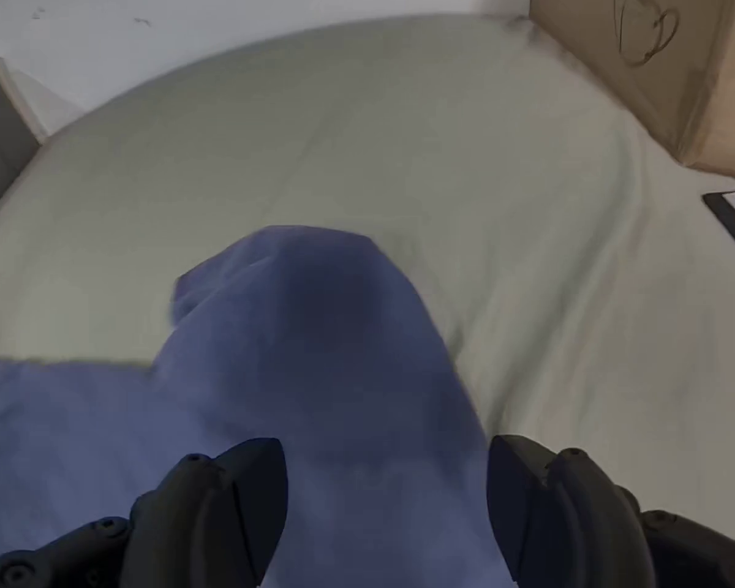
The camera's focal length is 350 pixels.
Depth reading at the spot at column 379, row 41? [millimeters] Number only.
483
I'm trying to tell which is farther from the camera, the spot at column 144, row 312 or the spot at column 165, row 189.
spot at column 165, row 189
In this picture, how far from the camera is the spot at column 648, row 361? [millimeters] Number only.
154
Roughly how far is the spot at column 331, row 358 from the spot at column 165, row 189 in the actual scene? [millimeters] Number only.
272
